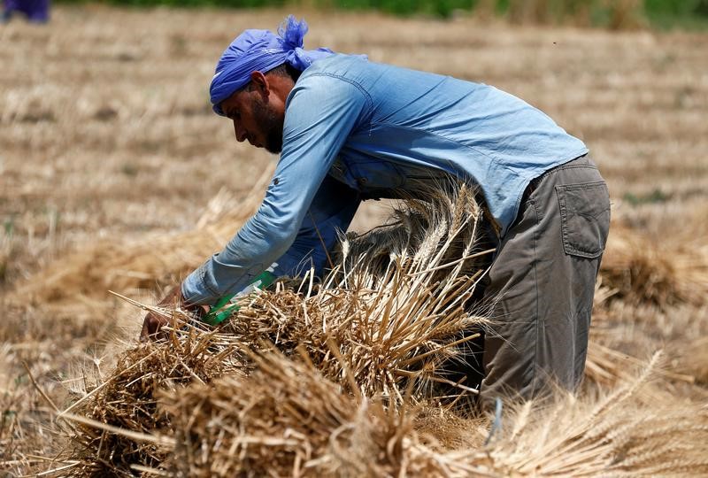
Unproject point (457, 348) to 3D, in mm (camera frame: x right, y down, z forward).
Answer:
(308, 327, 5703)

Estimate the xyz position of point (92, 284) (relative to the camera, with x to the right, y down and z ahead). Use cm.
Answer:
(-130, 23, 949)

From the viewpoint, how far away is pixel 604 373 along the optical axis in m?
7.93

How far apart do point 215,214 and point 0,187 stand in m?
3.74

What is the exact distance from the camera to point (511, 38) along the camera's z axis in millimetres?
27828

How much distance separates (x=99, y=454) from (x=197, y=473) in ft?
3.56

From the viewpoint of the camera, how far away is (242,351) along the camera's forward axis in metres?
5.31

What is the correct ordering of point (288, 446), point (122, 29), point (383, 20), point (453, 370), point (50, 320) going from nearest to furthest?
point (288, 446) < point (453, 370) < point (50, 320) < point (122, 29) < point (383, 20)

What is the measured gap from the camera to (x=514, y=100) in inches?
232

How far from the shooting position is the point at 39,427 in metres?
6.67

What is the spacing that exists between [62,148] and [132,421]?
35.3 feet

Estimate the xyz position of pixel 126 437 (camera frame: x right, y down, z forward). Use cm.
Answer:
(-62, 54, 523)

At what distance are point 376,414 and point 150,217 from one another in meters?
8.33

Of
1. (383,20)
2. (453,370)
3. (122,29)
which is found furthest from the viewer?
(383,20)

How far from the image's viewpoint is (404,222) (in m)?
6.13

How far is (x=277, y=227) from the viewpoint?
16.8 ft

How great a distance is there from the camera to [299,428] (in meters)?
4.21

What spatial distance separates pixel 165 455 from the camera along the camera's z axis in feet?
16.4

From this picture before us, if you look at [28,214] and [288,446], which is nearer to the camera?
[288,446]

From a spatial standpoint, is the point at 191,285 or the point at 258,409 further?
the point at 191,285

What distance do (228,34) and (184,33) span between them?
71 centimetres

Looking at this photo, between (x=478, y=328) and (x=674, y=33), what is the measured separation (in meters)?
27.2

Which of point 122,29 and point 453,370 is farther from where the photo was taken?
point 122,29
